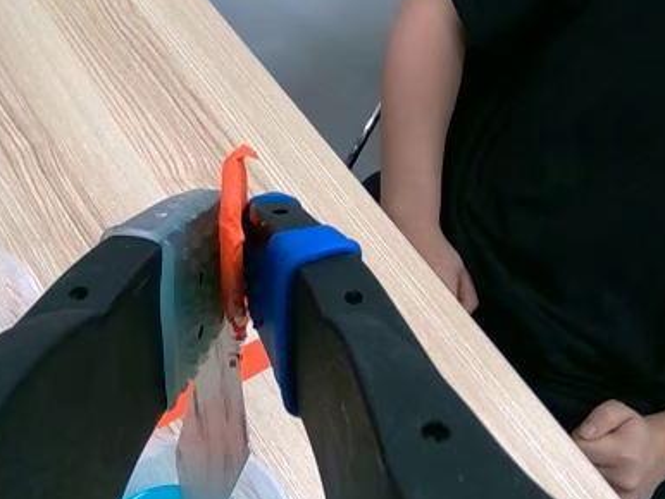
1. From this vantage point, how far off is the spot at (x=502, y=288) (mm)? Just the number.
667
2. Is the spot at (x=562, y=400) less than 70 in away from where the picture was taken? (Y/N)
Y.
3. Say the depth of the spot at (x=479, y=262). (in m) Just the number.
0.678
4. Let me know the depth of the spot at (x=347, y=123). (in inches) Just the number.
40.9
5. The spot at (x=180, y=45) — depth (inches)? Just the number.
22.3
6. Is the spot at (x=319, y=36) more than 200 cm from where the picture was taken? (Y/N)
N.
